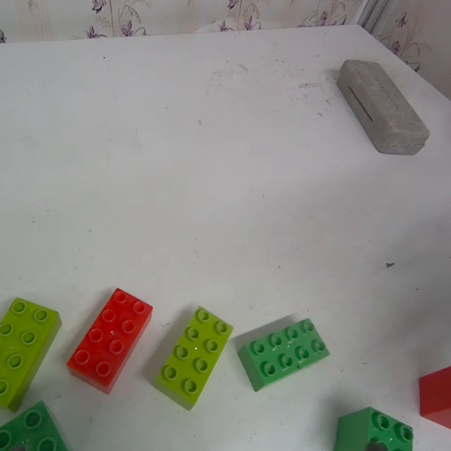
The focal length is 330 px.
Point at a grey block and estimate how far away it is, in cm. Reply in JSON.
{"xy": [396, 130], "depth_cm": 42.8}
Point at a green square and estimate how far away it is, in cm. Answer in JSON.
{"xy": [364, 428], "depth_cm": 22.2}
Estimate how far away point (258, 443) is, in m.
0.23
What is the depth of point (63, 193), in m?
0.31
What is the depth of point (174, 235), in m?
0.31
